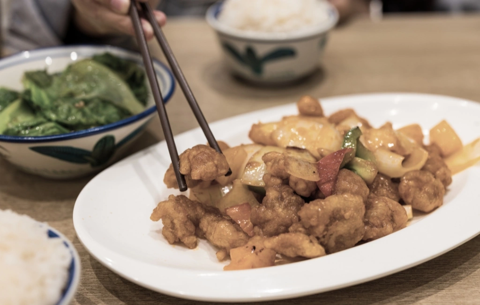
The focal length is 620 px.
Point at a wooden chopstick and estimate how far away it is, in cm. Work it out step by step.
Pixel: (157, 96)
Edge pixels: (131, 2), (183, 190)
Span in the image = √((183 − 131)² + (190 − 2)²) = 195 px
Physical span ≈ 14.4 cm
Distance from the camera = focal length × physical span ÷ span in the image = 620 × 14.4 ÷ 195 = 45.8 cm
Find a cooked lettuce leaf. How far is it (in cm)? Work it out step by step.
Pixel: (83, 87)
Edge pixels: (24, 84), (131, 90)
Span in the image = √((131 − 24)² + (90 − 84)²) = 107 px
Physical span ≈ 9.6 cm
Distance from the camera = focal length × physical span ÷ span in the image = 620 × 9.6 ÷ 107 = 55.6 cm
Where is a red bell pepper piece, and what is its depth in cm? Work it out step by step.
Pixel: (331, 169)
Edge pixels: (320, 190), (343, 148)
Span in the image = √((343 − 320)² + (190 − 148)²) = 48 px
Physical span ≈ 3.3 cm
Distance from the camera = focal length × physical span ÷ span in the image = 620 × 3.3 ÷ 48 = 42.6 cm
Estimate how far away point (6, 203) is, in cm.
49.3
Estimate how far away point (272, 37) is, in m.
0.626
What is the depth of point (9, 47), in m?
0.733
